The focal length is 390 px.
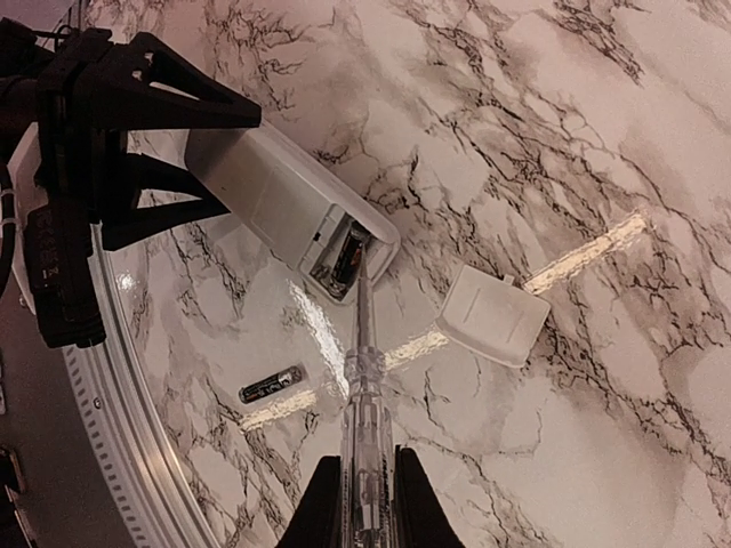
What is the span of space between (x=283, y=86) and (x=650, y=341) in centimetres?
26.0

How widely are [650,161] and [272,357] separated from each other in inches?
9.26

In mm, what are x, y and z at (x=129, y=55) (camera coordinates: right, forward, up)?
(-101, 136, 96)

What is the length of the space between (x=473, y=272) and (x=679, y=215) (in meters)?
0.11

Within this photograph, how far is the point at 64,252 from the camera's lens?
0.11 m

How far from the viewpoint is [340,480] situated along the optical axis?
0.08 metres

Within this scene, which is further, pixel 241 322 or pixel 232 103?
pixel 241 322

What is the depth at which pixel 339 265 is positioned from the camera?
18.9 centimetres

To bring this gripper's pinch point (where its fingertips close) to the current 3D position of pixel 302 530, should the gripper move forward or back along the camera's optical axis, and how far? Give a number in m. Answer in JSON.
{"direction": "back", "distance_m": 0.034}

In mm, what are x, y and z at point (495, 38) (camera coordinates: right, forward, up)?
(79, 188, 133)

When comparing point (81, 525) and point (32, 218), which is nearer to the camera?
point (32, 218)

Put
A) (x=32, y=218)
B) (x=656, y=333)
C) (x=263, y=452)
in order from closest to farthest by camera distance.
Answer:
(x=32, y=218), (x=656, y=333), (x=263, y=452)

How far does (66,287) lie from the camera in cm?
10.4

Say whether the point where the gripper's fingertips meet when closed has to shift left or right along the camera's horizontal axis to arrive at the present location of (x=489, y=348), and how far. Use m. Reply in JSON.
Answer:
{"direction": "right", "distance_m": 0.061}

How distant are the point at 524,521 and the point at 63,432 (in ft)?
1.43

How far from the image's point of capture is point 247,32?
0.835ft

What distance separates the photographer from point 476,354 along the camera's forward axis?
0.18m

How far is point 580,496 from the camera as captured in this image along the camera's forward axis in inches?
6.15

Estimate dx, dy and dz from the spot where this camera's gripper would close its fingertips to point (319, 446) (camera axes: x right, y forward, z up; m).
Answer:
(-0.024, 0.117, -0.050)

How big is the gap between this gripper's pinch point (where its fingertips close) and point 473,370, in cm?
10.5

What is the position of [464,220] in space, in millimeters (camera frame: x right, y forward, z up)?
(53, 190, 25)

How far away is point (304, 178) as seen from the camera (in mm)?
173

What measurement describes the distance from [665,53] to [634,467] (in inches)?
8.84

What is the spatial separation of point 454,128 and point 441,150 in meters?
0.01

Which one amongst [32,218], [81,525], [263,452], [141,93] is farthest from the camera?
[81,525]

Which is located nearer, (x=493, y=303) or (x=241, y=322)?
(x=493, y=303)

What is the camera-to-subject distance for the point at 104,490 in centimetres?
28.8
